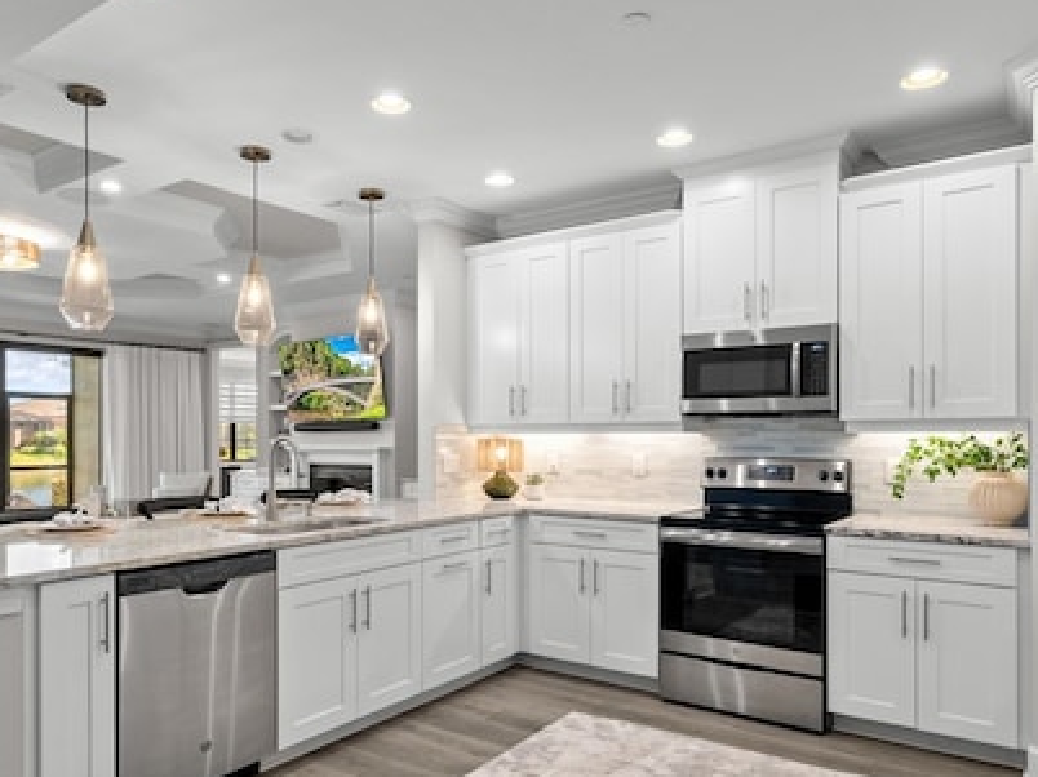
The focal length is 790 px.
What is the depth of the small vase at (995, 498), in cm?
343.9
